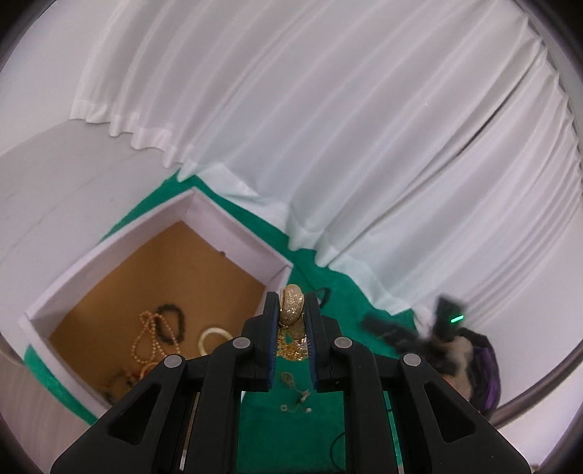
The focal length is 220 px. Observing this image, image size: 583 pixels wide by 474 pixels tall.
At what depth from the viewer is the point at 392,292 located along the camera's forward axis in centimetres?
82.1

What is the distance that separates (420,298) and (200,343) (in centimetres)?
90.8

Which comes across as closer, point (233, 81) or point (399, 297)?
point (233, 81)

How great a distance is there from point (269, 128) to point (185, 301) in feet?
1.65

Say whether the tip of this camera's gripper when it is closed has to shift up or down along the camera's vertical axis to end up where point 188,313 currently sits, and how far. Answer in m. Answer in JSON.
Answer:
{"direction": "down", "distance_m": 0.110}

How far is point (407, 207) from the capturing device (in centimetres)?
66.6

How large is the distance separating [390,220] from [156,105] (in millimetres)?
853

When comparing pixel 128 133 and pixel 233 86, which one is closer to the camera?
pixel 233 86

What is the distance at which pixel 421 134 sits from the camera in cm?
53.1

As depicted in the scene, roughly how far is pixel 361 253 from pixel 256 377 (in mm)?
769

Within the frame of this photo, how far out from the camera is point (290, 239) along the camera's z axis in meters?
0.77

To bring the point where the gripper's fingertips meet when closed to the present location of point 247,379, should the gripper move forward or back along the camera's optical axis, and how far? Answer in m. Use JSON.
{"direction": "back", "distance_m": 0.066}

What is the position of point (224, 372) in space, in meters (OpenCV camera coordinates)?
(-0.020, 0.043, 0.061)

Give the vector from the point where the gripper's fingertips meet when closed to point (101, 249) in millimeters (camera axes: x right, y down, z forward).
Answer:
(-302, -16, 138)

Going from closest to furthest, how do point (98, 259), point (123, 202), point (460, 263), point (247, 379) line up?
point (247, 379), point (98, 259), point (123, 202), point (460, 263)

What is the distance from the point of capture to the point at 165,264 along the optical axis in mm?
421

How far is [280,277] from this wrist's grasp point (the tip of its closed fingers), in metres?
0.38

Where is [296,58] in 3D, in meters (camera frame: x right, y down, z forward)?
(0.021, -0.488, 0.463)

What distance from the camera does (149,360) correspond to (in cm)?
27.9

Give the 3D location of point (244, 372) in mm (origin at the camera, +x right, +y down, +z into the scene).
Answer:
(-15, 46, 67)

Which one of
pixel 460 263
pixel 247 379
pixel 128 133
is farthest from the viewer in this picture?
pixel 460 263

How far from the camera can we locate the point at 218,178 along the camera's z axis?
67.1 cm

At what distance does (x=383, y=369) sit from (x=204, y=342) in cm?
38.7

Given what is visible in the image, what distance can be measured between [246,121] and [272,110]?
7.9 cm

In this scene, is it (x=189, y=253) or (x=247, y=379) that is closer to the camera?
(x=247, y=379)

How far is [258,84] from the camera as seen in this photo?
1.652 feet

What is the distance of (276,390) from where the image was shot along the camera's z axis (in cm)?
38.3
